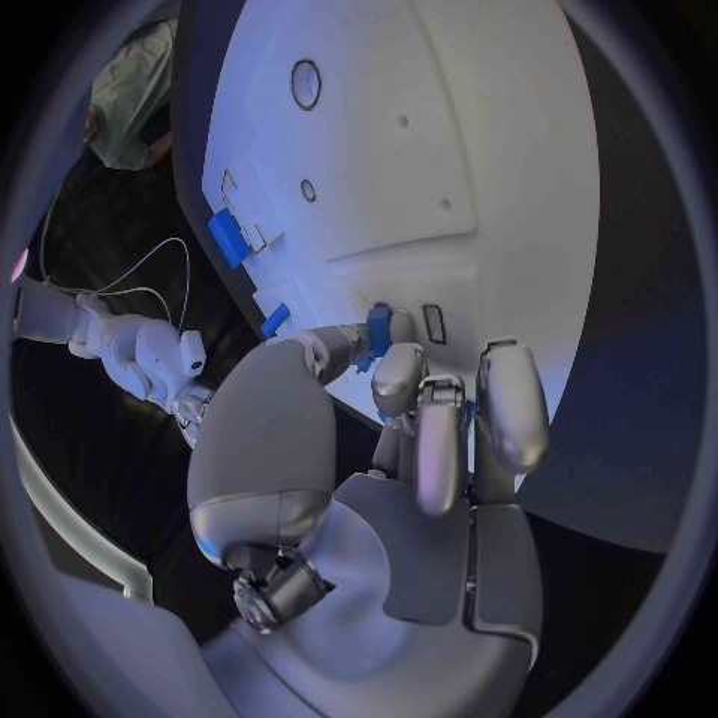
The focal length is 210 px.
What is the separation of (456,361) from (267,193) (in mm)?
169

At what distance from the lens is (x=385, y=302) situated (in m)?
0.129

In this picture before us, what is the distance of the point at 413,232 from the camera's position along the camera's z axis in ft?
0.273

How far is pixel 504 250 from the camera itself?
0.067 metres

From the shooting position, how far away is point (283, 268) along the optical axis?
183mm

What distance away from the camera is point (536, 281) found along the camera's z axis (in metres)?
0.065

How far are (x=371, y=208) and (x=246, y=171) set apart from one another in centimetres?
11.2

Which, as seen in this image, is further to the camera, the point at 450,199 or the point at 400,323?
the point at 400,323

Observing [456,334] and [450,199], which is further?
[456,334]

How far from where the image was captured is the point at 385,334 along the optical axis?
125mm

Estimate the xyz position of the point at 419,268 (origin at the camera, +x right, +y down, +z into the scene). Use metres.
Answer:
(0.029, -0.038, 0.098)

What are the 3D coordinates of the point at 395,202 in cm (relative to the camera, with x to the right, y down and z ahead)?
(1.5, -5.5, 7.9)

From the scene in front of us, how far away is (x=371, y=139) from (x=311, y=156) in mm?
39

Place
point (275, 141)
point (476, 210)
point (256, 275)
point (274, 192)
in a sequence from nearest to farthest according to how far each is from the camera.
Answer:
point (476, 210), point (275, 141), point (274, 192), point (256, 275)

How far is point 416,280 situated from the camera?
0.103m

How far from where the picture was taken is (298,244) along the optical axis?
14.6cm

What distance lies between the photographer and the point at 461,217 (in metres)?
0.067

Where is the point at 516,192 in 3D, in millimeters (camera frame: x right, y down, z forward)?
(55, -48, 51)

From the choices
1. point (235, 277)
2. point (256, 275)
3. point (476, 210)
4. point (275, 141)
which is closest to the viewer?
point (476, 210)

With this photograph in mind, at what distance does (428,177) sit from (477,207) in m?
0.021

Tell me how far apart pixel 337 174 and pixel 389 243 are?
3.9cm

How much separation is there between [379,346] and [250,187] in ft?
0.453

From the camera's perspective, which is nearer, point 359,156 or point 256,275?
point 359,156
